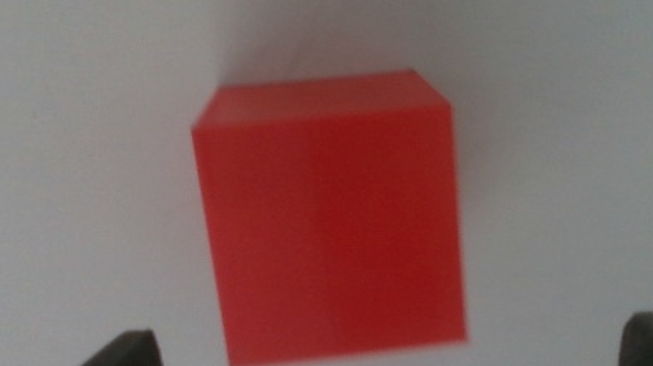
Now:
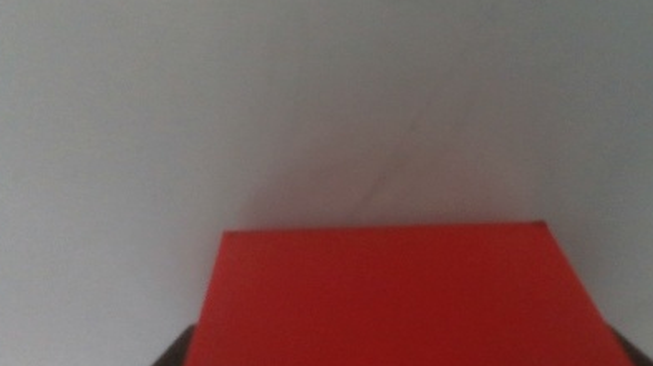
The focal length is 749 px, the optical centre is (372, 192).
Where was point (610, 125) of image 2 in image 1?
[438, 35]
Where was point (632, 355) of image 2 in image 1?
on the gripper
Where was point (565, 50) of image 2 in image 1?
out of view
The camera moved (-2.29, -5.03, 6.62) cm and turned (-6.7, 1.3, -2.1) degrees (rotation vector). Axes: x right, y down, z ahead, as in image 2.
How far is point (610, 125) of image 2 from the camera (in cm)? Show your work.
In image 1: (438, 35)
Lens distortion: small
Corrected for the turn = (438, 35) rotated by (6.7, -1.3, 2.1) degrees = (430, -56)
Shift in y = -56 - 125 = -181 px
Pixels from centre = -56 - 192 = -248 px
Depth = (focal length * move down - pixels from centre * move ahead) / shift = (749 * (-5.03) - (-248) * 6.62) / (-181) = (-3767.47 - (-1641.76)) / (-181) = -2125.71 / (-181) = 11.7 cm
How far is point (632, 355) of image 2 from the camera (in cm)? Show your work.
In image 1: it moves with the camera, so can't triangulate
Depth by eye: about 10.2 cm
